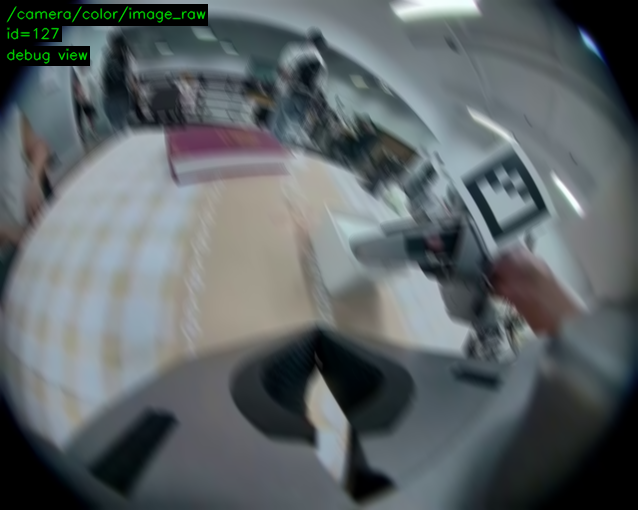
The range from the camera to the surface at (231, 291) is 156 mm.
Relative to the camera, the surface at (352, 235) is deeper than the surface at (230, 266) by 36 mm.
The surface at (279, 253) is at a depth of 216 mm.
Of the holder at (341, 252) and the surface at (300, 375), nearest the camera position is the surface at (300, 375).
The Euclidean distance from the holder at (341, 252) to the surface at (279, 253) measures 91 mm.
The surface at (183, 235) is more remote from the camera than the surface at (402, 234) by 34 mm.
